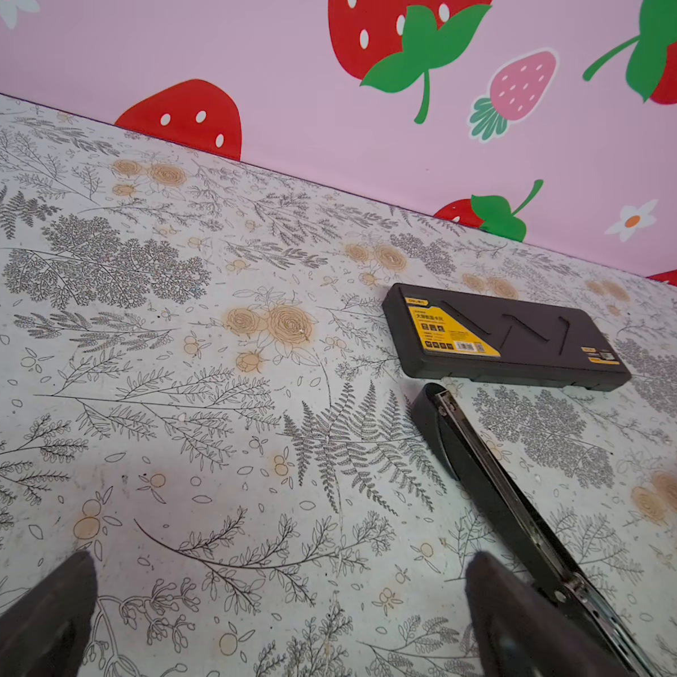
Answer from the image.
What lateral offset separates the yellow label @ <443, 334> from the gripper's fingertips, in inches? No need to be exact. Answer: 6 in right.
